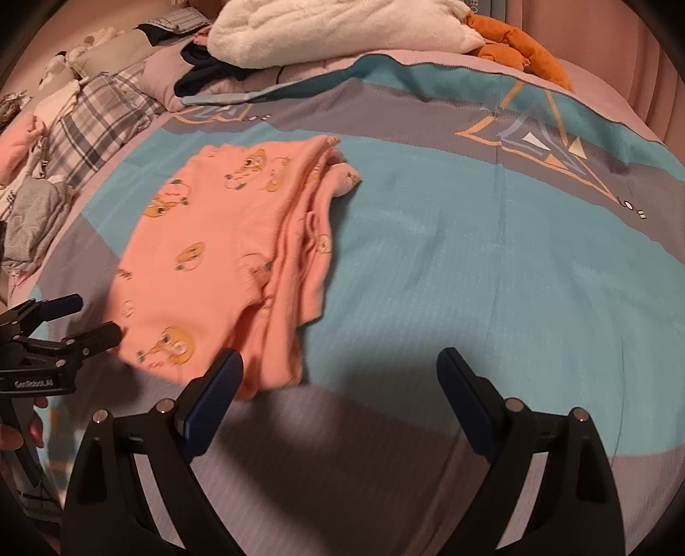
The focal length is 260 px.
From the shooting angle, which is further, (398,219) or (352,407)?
(398,219)

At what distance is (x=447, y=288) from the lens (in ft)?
0.495

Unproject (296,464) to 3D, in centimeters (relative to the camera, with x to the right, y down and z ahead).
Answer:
(-2.4, 9.1, 10.5)

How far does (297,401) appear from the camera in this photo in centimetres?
12.4

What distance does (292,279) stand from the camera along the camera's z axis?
0.459 feet

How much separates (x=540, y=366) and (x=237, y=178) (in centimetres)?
27.1

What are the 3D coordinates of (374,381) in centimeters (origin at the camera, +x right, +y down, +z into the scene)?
(1.6, 5.2, 12.7)

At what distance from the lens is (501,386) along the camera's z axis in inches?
4.49

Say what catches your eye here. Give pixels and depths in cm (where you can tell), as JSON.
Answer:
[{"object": "orange plush", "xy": [522, 51]}, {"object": "bedspread", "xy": [471, 256], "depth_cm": 16.2}, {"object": "white fluffy blanket", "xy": [334, 34]}, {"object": "plaid pillow", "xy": [102, 119]}, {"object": "garment", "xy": [223, 256], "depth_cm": 14.6}]

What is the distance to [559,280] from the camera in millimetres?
143

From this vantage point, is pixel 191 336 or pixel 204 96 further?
pixel 204 96

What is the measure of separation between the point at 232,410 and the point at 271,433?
0.085 feet

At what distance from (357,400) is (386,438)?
2.5cm

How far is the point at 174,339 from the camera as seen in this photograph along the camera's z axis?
0.132 meters

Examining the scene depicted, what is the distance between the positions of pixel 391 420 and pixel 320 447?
3.8 cm

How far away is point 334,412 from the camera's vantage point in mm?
120

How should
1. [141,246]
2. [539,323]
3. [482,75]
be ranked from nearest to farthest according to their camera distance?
[539,323] < [141,246] < [482,75]

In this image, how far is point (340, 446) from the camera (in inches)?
4.32
